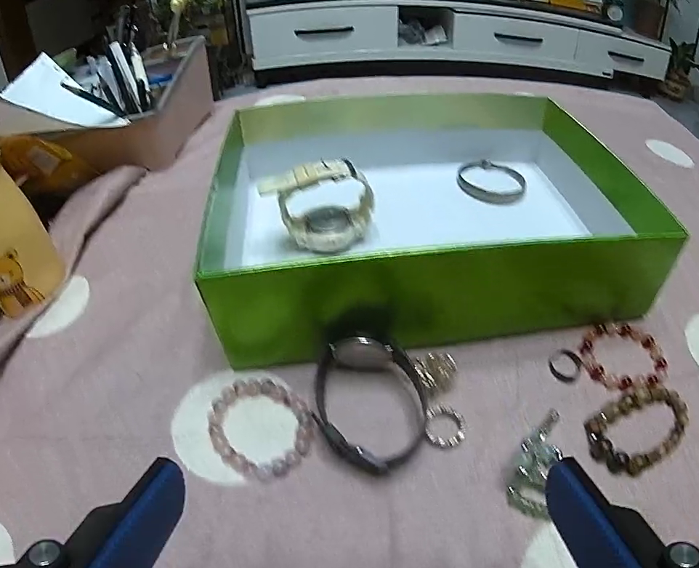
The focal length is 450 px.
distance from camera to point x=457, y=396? roughly 22.9 cm
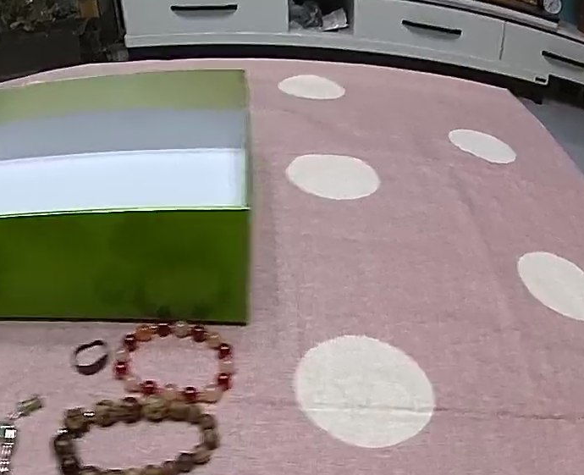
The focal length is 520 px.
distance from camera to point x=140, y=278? roughly 25.5 cm
